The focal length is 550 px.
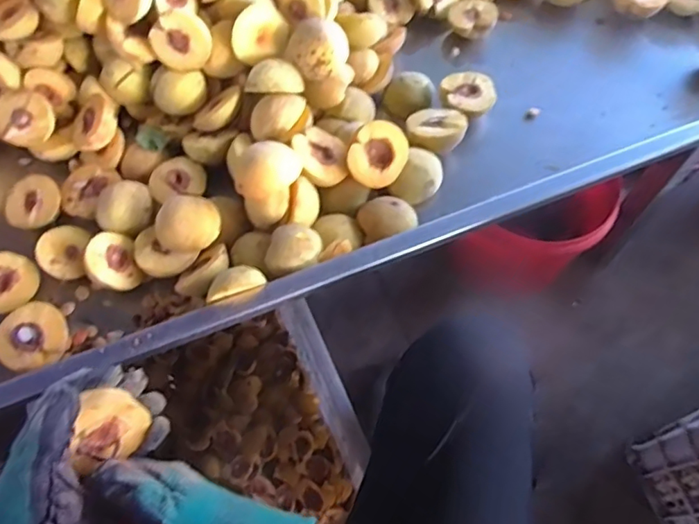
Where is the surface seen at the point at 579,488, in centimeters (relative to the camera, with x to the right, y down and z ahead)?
(35.8, 35.4, 87.2)

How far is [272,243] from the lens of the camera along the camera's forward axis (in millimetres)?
547

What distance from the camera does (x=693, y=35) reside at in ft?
2.605

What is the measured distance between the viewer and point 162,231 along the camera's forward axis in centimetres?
55.5

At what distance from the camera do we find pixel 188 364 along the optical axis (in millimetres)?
821

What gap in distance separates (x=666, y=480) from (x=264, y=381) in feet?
2.025

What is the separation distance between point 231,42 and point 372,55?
180 millimetres

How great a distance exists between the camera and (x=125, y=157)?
637 mm

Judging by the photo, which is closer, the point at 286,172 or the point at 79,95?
the point at 286,172

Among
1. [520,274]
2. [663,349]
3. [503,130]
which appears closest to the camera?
[503,130]

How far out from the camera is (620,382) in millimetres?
970

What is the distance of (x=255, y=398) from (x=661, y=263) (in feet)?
2.609

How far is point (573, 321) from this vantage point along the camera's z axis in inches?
39.67

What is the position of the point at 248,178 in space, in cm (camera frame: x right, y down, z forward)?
(-10.6, -8.7, 56.2)

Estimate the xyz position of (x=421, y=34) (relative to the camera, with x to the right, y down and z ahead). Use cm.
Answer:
(10.2, -32.6, 78.6)

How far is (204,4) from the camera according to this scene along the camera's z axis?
2.100ft

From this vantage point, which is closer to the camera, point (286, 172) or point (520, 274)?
point (286, 172)

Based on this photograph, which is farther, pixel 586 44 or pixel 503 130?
pixel 586 44

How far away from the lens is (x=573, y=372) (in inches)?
38.19

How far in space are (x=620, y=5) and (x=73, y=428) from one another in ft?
2.727

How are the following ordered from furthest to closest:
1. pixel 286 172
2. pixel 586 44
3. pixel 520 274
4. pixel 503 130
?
pixel 520 274
pixel 586 44
pixel 503 130
pixel 286 172

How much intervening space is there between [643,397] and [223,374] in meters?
0.708

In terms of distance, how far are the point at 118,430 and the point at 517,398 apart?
33.2 cm
